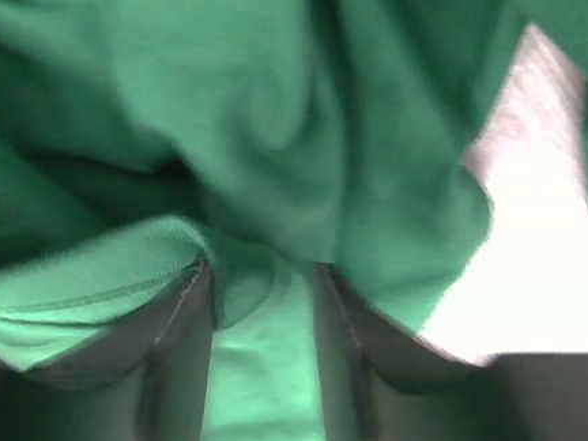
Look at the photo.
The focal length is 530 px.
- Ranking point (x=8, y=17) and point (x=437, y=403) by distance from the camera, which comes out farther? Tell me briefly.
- point (x=8, y=17)
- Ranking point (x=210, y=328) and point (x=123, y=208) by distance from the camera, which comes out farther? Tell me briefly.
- point (x=123, y=208)
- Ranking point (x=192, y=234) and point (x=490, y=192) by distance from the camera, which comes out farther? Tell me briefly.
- point (x=490, y=192)
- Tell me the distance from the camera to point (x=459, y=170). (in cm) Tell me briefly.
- Depth: 14.4 cm.
